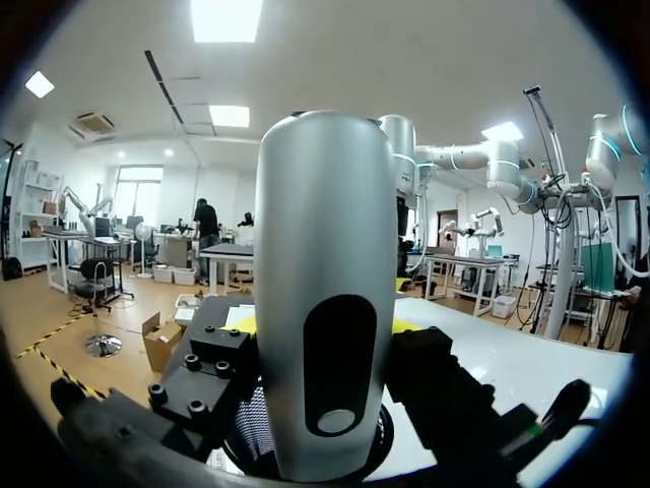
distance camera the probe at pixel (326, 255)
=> Roughly 0.07 m
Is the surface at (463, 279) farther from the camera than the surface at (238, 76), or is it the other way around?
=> The surface at (463, 279)
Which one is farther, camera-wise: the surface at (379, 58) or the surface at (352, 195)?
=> The surface at (379, 58)
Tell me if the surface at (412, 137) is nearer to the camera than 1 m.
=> Yep
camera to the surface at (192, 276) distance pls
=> Roughly 2.96 m
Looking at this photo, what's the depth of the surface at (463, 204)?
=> Roughly 5.25 m
